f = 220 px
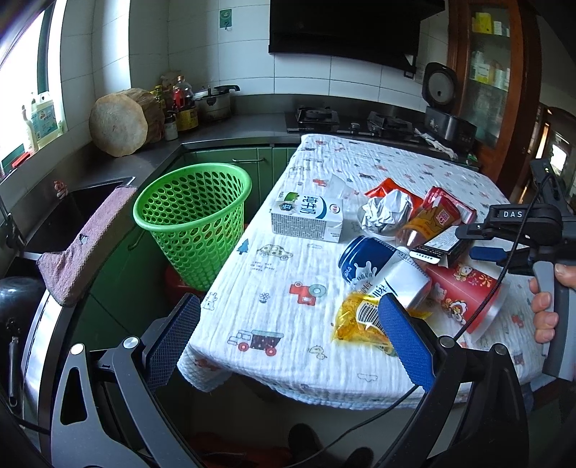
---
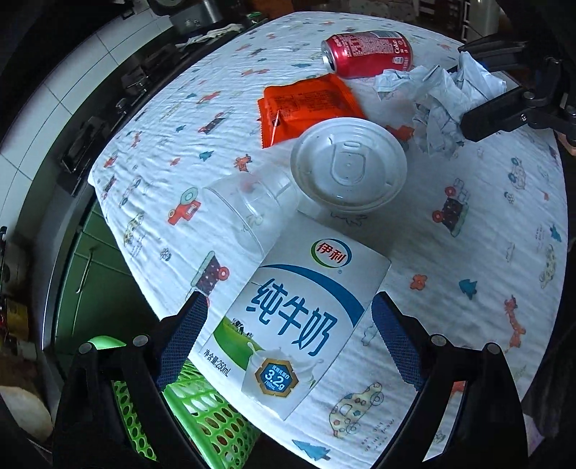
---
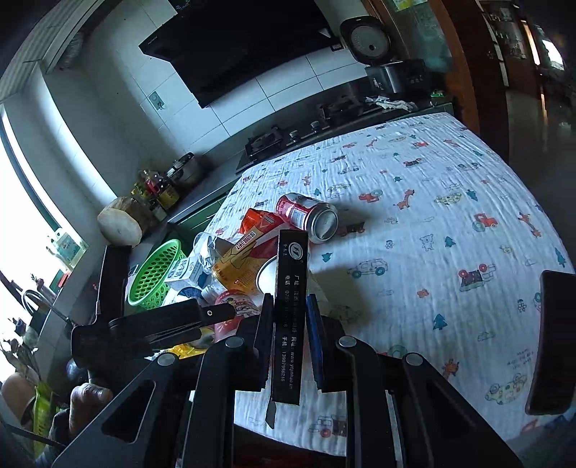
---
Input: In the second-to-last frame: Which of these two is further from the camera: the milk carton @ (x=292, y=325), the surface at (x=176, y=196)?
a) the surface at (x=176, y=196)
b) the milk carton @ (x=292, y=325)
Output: a)
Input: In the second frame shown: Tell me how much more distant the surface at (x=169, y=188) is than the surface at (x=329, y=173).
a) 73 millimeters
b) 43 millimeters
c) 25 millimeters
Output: b)
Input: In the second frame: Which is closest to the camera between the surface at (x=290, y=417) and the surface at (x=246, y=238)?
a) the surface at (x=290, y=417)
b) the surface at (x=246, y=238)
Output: a)
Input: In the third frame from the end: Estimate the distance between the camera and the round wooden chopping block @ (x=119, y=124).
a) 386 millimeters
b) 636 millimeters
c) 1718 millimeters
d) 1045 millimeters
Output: b)
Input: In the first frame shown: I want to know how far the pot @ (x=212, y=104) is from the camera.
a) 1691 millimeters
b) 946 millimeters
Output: b)
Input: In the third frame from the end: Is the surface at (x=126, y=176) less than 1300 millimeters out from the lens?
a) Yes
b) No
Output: a)
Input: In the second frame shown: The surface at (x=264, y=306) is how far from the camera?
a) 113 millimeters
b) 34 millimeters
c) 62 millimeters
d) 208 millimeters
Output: a)
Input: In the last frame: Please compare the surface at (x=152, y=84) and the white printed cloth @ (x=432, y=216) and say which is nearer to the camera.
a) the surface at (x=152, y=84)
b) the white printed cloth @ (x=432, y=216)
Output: b)
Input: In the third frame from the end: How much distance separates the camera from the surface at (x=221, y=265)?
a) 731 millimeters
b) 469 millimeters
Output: b)
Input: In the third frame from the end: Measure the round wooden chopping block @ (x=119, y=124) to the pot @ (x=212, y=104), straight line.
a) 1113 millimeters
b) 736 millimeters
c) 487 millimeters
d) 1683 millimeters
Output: c)
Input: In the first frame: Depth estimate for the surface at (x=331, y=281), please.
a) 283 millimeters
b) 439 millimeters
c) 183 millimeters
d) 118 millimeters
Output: a)
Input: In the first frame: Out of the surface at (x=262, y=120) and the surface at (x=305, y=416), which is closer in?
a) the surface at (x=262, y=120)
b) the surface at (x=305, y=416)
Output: b)
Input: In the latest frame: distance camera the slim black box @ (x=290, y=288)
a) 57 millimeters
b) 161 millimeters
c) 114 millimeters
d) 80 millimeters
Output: c)
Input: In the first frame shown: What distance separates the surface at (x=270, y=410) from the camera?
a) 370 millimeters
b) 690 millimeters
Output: b)
